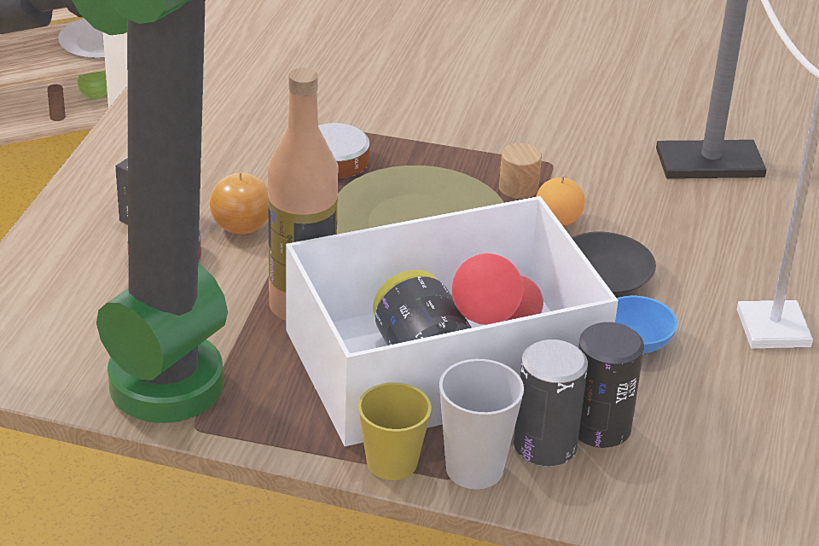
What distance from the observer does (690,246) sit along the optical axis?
216.4 cm

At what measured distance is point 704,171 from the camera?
2.27 metres

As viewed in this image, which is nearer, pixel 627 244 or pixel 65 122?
pixel 627 244

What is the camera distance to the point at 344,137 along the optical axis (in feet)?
7.41

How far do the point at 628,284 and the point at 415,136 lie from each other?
15.58 inches

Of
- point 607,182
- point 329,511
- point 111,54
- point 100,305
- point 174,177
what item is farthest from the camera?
point 111,54

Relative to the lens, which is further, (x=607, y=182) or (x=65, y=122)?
(x=65, y=122)

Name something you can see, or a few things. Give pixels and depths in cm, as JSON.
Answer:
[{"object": "bowl", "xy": [617, 259], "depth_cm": 212.7}]

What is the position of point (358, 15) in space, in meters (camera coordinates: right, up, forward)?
(-0.073, 0.371, 2.582)

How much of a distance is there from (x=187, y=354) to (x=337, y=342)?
0.17 m

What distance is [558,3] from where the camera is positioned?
263.4cm

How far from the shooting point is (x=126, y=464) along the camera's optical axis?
310.7 cm

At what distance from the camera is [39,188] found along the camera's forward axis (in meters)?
3.76

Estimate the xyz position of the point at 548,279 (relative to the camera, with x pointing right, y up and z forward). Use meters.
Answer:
(0.157, -0.007, 2.033)

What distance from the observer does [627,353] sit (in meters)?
1.80

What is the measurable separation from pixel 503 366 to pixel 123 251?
549mm

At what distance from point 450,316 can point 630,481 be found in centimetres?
25.4

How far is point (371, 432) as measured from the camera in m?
1.78
